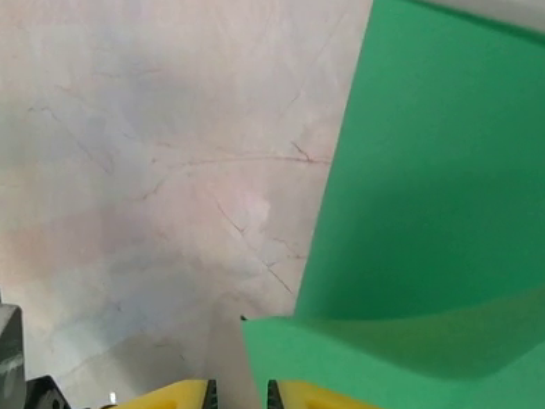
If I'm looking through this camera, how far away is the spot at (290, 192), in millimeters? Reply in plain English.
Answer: The estimated depth of the spot at (290, 192) from the camera is 155 mm.
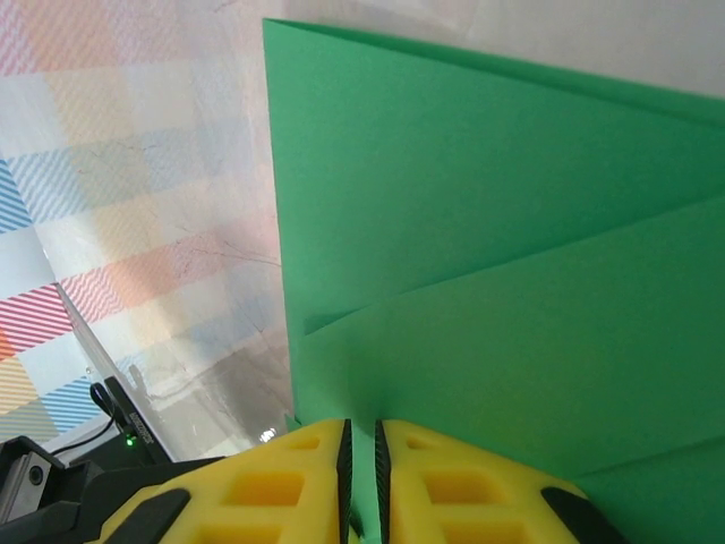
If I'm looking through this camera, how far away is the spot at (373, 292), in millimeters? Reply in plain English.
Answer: The estimated depth of the spot at (373, 292) from the camera is 81 mm.
